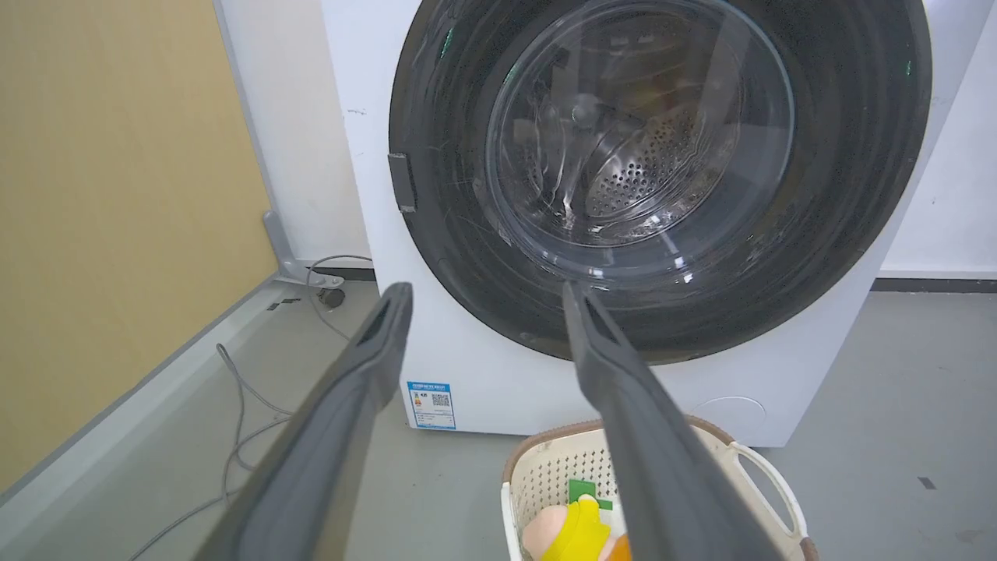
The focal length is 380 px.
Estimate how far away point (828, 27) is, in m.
0.298
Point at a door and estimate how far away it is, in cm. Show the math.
Pixel: (849, 195)
Opposite edges: (393, 182), (906, 182)
Apparent size = 906 - 393 = 513 px
Actual size ~ 48.8 cm
Distance from the camera = focal length * actual size / apparent size = 380 * 48.8 / 513 = 36.1 cm
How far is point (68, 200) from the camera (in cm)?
59.0
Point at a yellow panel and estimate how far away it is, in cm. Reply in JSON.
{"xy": [101, 233], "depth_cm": 64.6}
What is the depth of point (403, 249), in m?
0.477
